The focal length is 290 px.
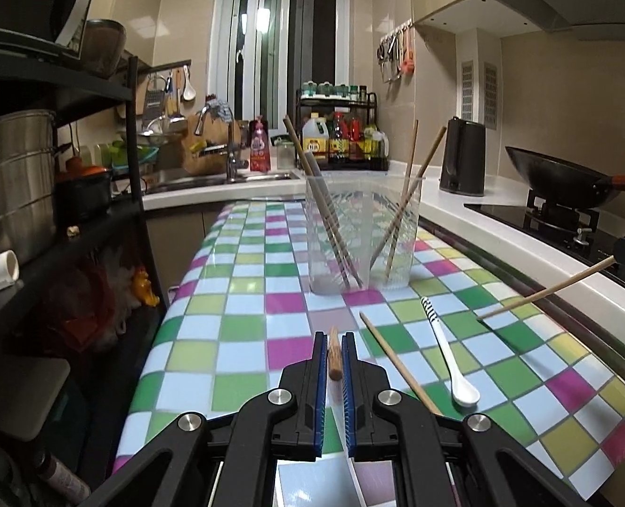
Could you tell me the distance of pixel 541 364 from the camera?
0.708ft

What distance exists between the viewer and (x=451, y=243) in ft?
1.895

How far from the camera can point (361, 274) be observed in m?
0.381

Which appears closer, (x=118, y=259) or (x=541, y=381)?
(x=541, y=381)

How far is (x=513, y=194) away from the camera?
915 millimetres

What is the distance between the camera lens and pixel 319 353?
0.338 feet

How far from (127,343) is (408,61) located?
1452 millimetres

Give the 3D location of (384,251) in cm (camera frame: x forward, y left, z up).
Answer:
(37.4, -9.4, 0.3)

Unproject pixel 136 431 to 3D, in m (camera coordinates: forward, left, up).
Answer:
(0.168, 0.146, -0.139)

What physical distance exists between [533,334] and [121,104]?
3.771ft

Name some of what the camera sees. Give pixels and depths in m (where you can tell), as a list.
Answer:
- checkered table (241,291): 0.381 m
- black shelf rack (99,223): 0.613 m
- loose chopstick (399,362): 0.248 m
- wooden chopstick (334,355)
- white spoon (453,362): 0.236 m

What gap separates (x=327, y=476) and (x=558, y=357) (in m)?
0.271

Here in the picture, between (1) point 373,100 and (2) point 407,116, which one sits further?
(1) point 373,100

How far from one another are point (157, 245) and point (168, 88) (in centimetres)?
89.2

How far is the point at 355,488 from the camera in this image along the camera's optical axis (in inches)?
5.49

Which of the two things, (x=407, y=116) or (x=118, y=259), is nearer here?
(x=118, y=259)

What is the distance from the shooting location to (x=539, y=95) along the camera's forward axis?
2.339 ft

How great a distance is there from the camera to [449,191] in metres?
0.843
